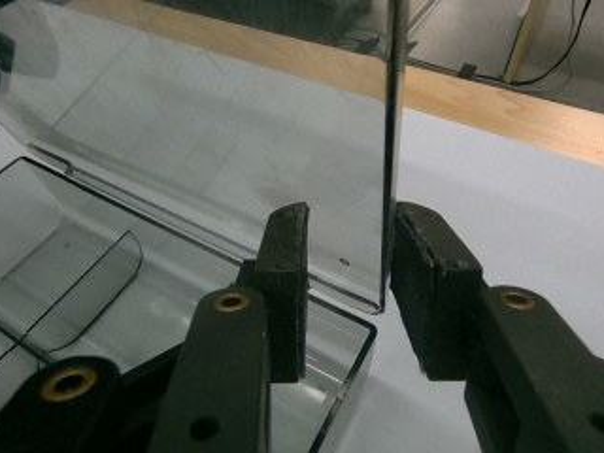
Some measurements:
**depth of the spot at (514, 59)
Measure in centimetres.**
About 128.0 centimetres.

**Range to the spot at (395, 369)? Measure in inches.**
It's roughly 6.5 inches from the lens.

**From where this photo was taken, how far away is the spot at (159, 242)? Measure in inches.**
The spot at (159, 242) sits about 7.4 inches away.

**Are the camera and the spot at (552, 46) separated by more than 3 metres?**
nope

